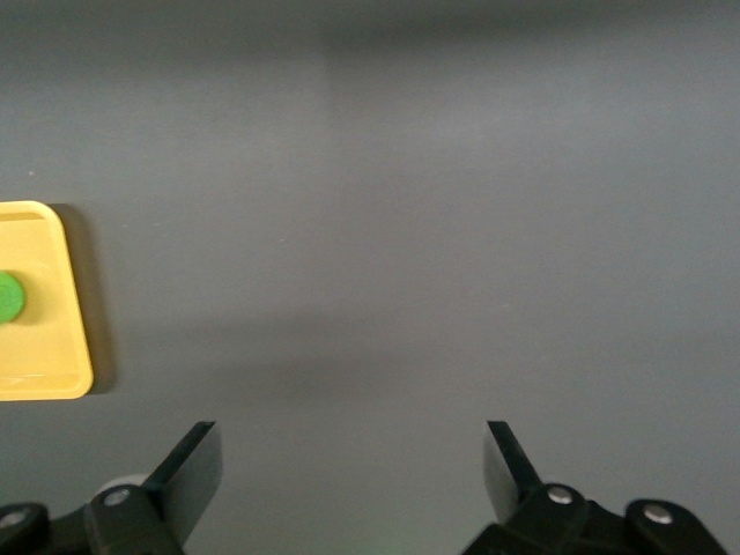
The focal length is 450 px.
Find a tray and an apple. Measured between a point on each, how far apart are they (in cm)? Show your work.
Tray: pixel (41, 357), depth ≈ 61.2 cm
Apple: pixel (10, 297), depth ≈ 58.0 cm
Gap in the image plane ≈ 8.6 cm
Depth gap = 61.2 - 58.0 = 3.2 cm
Total distance = √(gap in the image plane² + depth gap²) = √(8.6² + 3.2²) = 9.2 cm
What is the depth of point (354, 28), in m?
0.51
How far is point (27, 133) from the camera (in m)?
0.55
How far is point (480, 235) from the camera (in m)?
0.54
